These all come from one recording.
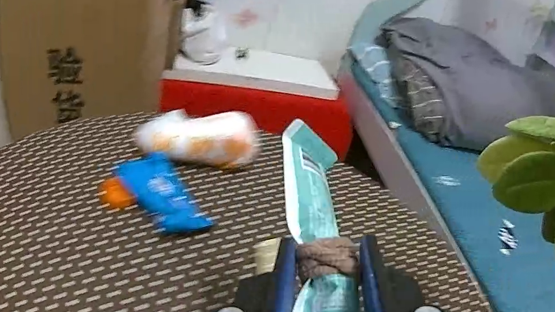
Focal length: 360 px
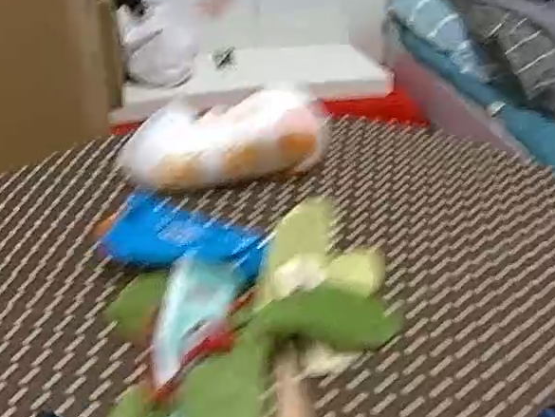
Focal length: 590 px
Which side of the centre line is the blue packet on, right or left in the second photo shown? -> Left.
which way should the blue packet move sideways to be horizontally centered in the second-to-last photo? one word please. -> Right.
